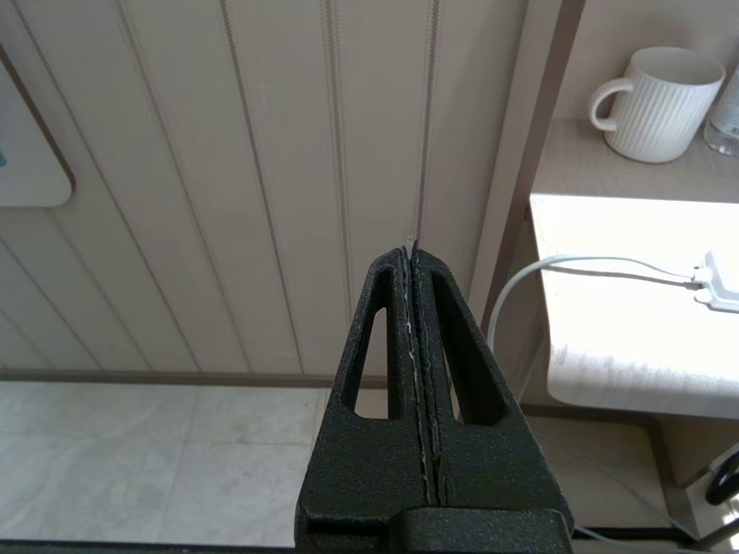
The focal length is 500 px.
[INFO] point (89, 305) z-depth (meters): 0.968
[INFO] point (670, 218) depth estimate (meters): 0.503
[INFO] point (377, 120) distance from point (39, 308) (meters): 0.780
